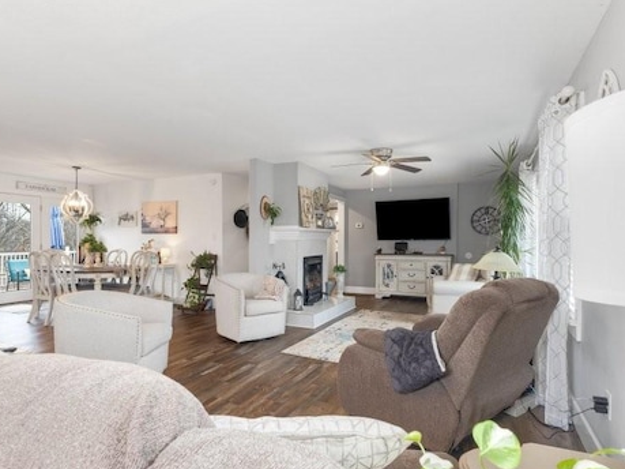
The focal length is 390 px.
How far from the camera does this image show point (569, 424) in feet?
8.44

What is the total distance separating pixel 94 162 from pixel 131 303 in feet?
10.7

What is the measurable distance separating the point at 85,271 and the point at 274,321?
9.23ft

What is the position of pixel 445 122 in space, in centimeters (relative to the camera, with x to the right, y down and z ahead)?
(126, -107, 387)

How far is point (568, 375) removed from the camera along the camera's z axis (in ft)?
9.15

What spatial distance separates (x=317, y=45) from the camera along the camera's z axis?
2289 millimetres

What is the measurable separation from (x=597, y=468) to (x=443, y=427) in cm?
179

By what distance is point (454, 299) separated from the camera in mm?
4102

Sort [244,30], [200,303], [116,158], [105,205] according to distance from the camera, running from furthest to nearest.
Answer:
[105,205]
[200,303]
[116,158]
[244,30]

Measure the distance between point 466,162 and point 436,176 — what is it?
1196 mm

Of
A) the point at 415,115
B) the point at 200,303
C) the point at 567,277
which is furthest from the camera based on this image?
the point at 200,303

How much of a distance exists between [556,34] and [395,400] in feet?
7.22

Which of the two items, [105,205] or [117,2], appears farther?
[105,205]

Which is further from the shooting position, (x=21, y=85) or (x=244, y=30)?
(x=21, y=85)

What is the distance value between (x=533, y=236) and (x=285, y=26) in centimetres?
388

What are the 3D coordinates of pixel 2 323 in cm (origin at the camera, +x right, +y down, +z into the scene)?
(-424, 122, 498)

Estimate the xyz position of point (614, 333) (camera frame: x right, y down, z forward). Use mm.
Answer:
(1394, 462, 1912)

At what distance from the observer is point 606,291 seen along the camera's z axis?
2.24ft

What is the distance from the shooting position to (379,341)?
2.33 m

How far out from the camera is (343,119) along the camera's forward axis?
369cm

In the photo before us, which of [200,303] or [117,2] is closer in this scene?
[117,2]

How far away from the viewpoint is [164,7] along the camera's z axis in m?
1.85

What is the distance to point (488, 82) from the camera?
9.59 ft
